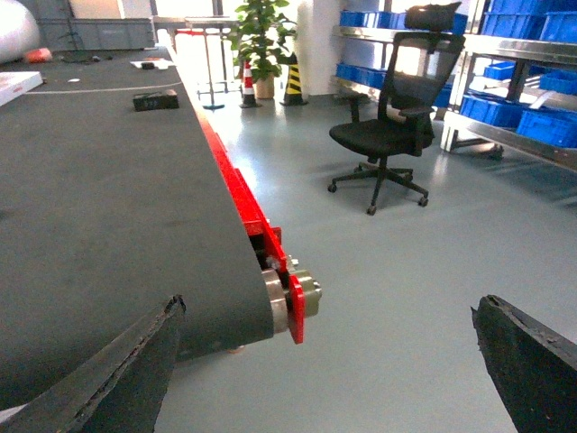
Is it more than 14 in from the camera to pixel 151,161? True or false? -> True
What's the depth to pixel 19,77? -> 56.3 in
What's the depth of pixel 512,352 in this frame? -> 3.3 in
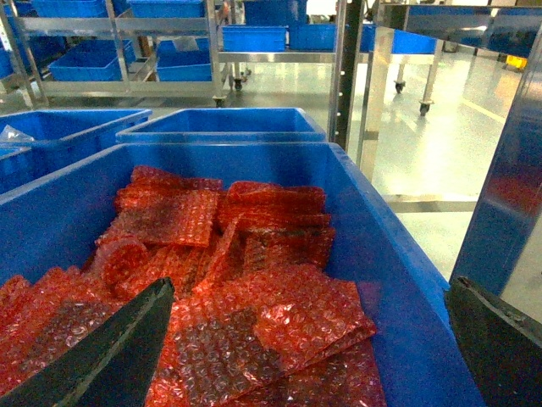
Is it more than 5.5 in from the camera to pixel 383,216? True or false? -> True
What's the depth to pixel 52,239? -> 14.3 in
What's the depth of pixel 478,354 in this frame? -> 3.4 in
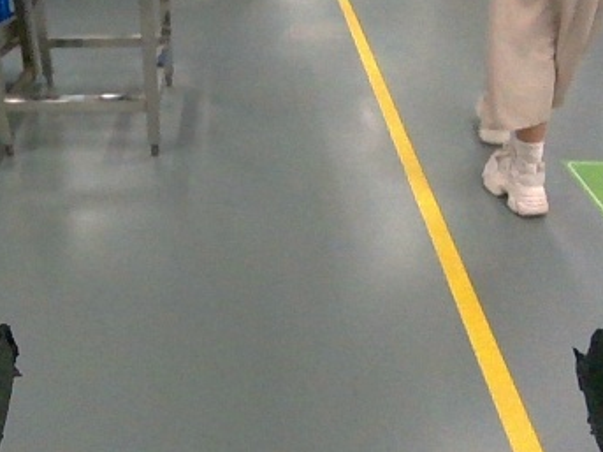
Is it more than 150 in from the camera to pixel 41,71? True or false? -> False
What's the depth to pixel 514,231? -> 76.8 in
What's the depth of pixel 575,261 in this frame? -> 72.8 in
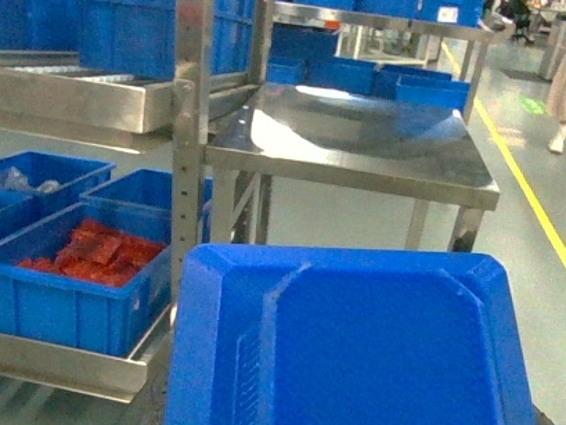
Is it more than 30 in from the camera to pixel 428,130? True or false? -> True
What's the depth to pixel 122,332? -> 43.2 in
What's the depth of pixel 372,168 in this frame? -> 41.2 in
